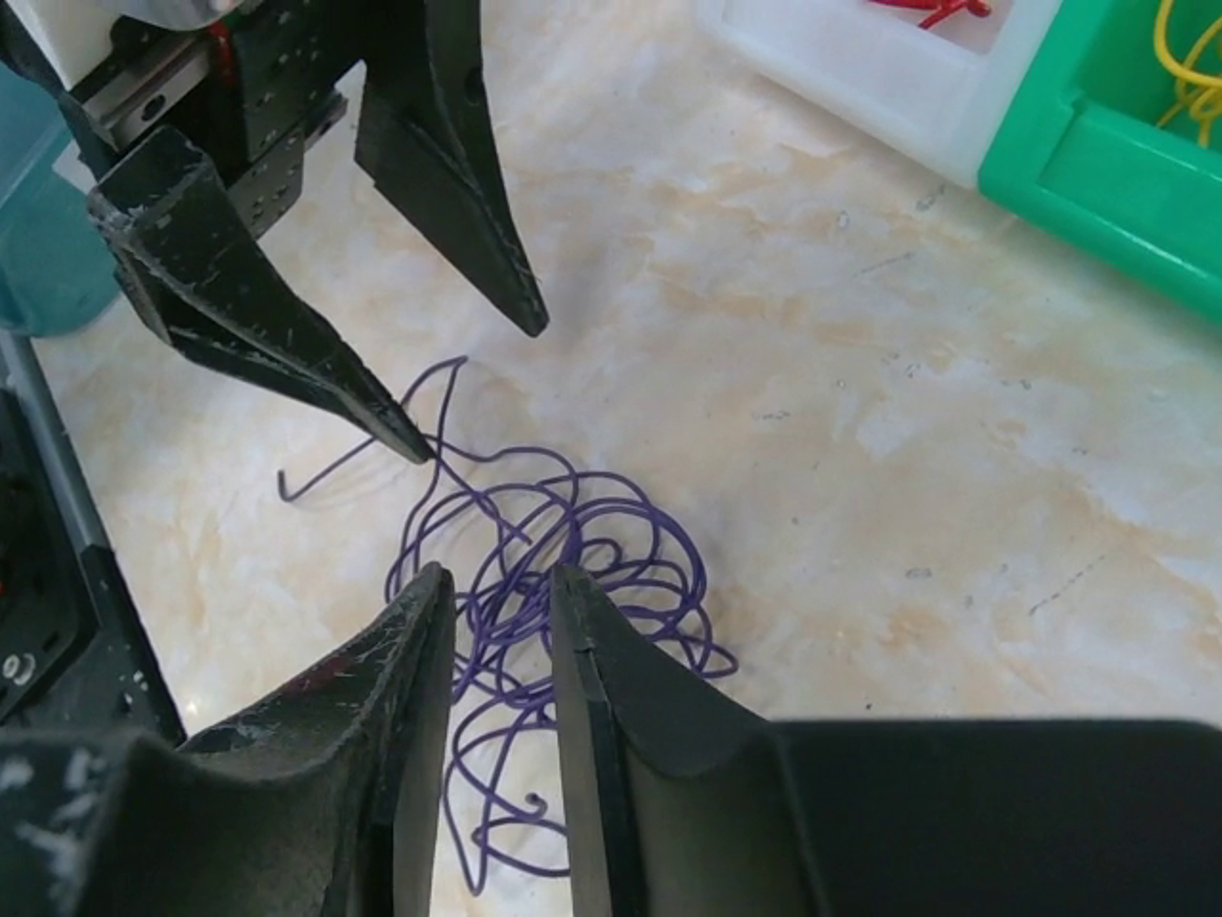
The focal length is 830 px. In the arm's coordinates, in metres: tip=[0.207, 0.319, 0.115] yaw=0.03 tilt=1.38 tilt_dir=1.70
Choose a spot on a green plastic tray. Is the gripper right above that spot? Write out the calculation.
Green plastic tray: pixel (1148, 199)
Going straight down, the gripper lands at: (681, 690)
Error right in the image ≈ 0.131 m
Error up in the image ≈ 0.085 m
Image right, in the arm's axes = (cos(yaw), sin(yaw)) = (cos(0.03), sin(0.03)) = (1.000, 0.030)
Image up, in the arm's axes = (-sin(yaw), cos(yaw)) = (-0.030, 1.000)
Move = error right × image right + error up × image up = 0.131 × (1.000, 0.030) + 0.085 × (-0.030, 1.000) = (0.128, 0.089) m
Goal = tip + move = (0.207, 0.319) + (0.128, 0.089) = (0.335, 0.408) m
Distance to move = √(0.128² + 0.089²) = 0.156 m
Lined up (within 0.02 m)? 0.156 ≥ 0.02, so no
